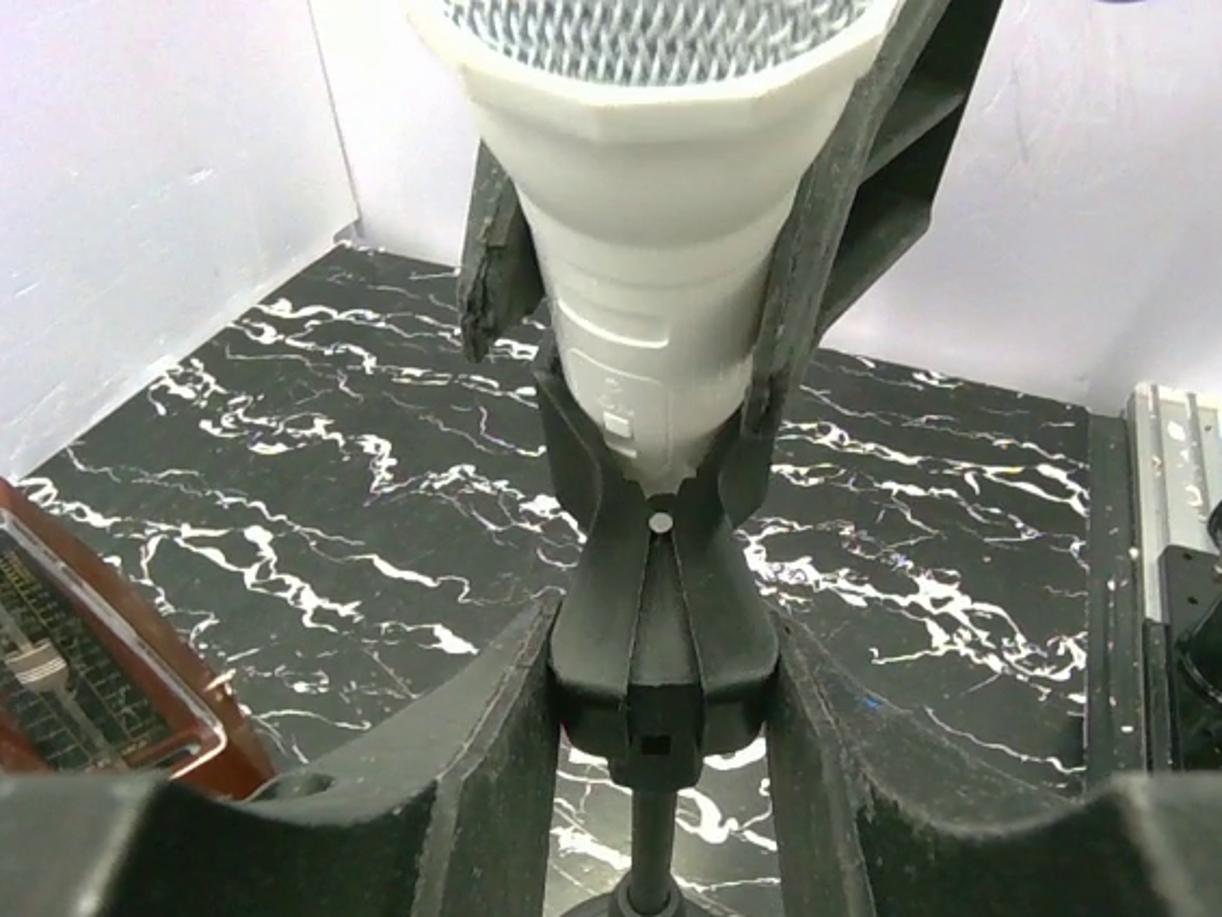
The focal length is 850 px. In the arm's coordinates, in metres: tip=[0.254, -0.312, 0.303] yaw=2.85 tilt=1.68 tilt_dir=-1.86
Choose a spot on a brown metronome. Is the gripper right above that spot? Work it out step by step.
Brown metronome: at (102, 686)
Where the gripper would land: (665, 629)
Gap right in the picture ≈ -0.220 m
Gap up in the picture ≈ 0.101 m (as if seen from straight overhead; perspective puts the point's pixel below the landing spot)
Picture right, in the arm's axes = (cos(yaw), sin(yaw)) = (cos(2.85), sin(2.85)) = (-0.958, 0.287)
Picture up, in the arm's axes = (-sin(yaw), cos(yaw)) = (-0.287, -0.958)
Move = gap right × picture right + gap up × picture up = -0.220 × (-0.958, 0.287) + 0.101 × (-0.287, -0.958) = (0.182, -0.160) m
Target = tip + move = (0.254, -0.312) + (0.182, -0.160) = (0.436, -0.472) m
Length of the move = √(0.182² + (-0.160)²) = 0.242 m
Lined up (within 0.02 m)? 0.242 ≥ 0.02, so no
